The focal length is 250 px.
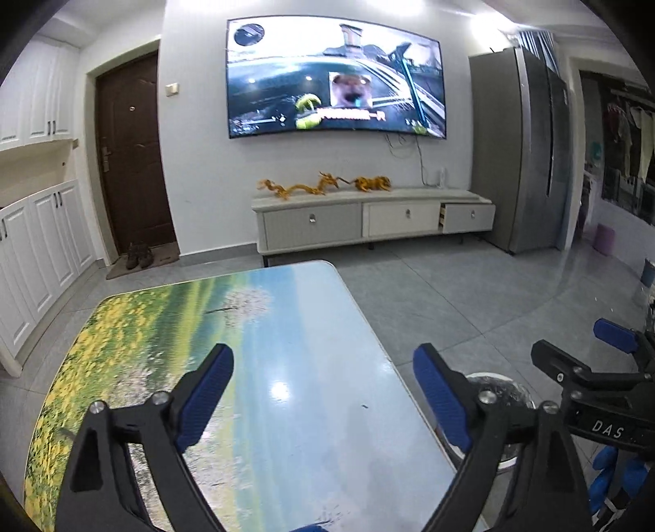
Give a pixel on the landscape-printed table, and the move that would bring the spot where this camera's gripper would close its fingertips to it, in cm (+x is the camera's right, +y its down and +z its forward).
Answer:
(286, 327), offset (-5.5, 4.1, 23.4)

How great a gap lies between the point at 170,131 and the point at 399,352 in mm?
1766

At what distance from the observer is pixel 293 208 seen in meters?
1.341

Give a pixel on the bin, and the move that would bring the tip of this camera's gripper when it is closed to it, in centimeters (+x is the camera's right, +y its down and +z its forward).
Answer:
(498, 384), offset (38.8, 20.7, 29.0)

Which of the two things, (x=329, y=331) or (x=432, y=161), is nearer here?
(x=329, y=331)

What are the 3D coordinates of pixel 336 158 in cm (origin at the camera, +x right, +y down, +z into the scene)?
(8.2, -77.5, 152.9)

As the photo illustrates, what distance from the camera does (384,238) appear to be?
158.8 cm

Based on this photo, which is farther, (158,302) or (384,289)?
(384,289)

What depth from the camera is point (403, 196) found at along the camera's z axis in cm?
147.7

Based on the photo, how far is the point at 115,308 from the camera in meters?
0.406

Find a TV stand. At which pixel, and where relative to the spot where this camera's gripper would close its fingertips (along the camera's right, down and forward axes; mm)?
(368, 216), offset (267, -396, 1352)

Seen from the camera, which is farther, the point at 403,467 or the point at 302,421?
the point at 302,421

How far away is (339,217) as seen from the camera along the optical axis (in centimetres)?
143.9

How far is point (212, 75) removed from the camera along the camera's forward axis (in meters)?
1.067

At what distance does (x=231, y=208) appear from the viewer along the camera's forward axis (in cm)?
152.7

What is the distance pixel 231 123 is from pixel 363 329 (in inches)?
56.07

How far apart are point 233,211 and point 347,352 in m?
1.472

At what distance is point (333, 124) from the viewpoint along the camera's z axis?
135.6cm

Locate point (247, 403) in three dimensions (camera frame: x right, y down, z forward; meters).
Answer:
(-0.087, 0.145, 0.248)

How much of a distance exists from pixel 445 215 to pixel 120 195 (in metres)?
2.798
